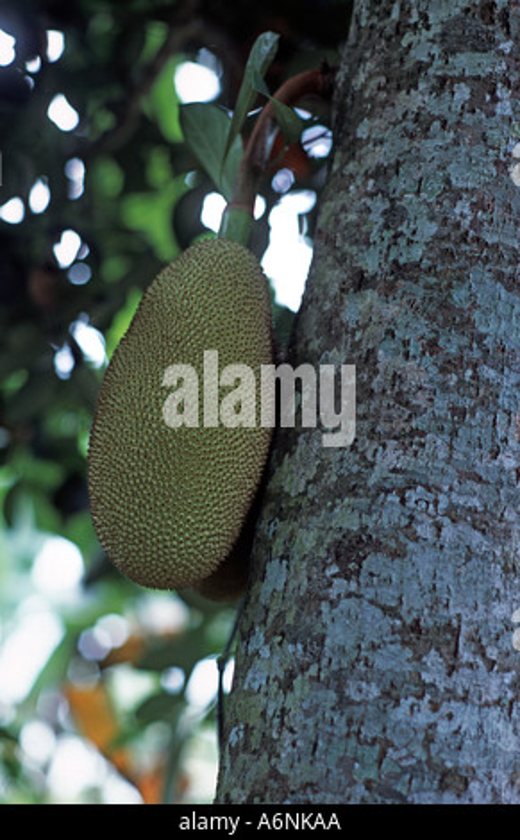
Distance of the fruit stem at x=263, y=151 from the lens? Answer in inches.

70.5 in

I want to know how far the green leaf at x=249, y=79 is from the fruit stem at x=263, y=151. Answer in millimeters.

145 mm

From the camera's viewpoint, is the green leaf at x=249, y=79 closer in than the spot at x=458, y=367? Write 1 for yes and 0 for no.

0

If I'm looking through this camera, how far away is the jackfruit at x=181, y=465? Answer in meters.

1.493 m

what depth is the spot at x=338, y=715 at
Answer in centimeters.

125.5 cm

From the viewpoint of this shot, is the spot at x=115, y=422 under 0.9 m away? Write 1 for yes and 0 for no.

0

